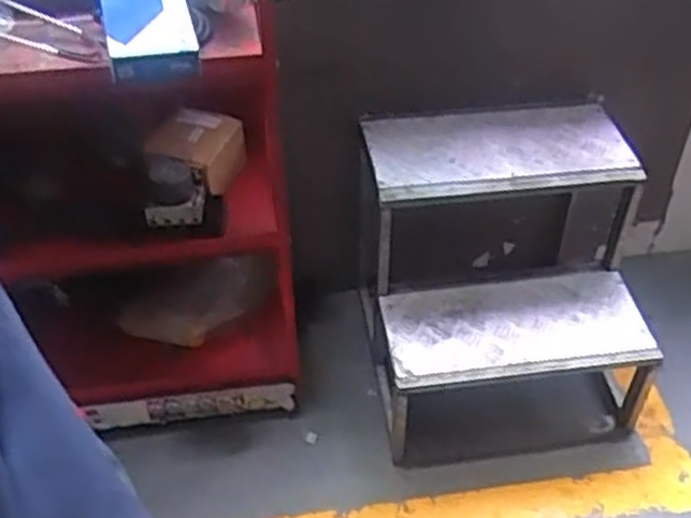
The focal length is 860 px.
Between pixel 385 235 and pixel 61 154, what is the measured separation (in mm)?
581

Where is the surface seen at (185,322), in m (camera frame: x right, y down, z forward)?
(-0.293, 0.117, 1.572)

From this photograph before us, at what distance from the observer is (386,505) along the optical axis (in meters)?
1.589

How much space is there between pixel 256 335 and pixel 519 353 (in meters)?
0.502

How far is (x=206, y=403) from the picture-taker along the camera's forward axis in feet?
5.526

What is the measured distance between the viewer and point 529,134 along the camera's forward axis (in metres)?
1.575

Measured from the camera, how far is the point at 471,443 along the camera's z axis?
1604 millimetres

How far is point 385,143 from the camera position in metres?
1.569

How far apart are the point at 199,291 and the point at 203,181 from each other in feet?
0.636

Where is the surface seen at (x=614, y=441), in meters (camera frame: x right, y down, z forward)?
(0.522, 0.354, 1.648)

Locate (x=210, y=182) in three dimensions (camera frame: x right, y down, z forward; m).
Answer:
(-0.226, -0.128, 1.434)

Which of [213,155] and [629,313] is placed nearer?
[213,155]

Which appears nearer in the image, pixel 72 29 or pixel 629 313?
pixel 72 29

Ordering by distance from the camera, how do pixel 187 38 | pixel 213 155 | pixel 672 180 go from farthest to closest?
pixel 672 180, pixel 213 155, pixel 187 38

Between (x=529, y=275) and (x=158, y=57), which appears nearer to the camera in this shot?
(x=158, y=57)

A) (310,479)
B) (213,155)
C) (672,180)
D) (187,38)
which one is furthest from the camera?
(672,180)

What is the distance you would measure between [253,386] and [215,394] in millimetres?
74

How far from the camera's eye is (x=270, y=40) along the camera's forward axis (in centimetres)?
118.5

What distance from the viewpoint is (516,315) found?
162.5cm

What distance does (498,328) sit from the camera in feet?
5.208

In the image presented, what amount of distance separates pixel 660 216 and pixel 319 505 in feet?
3.716

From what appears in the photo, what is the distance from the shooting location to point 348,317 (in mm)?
1958

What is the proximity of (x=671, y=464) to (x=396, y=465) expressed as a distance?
0.531 metres
